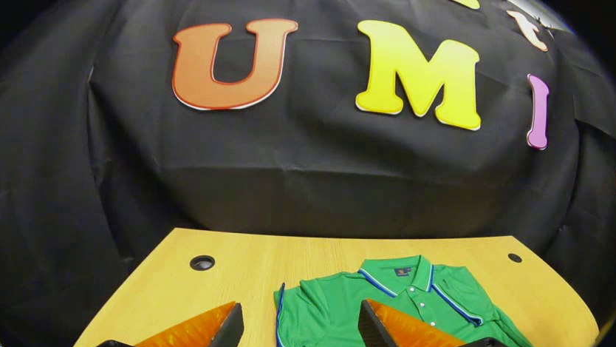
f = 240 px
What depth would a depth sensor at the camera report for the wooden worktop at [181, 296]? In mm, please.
298

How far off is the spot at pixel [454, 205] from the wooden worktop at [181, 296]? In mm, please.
676

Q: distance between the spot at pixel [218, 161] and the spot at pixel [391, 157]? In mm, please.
396

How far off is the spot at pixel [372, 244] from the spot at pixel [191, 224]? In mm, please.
468

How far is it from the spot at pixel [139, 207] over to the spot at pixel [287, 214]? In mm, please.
413

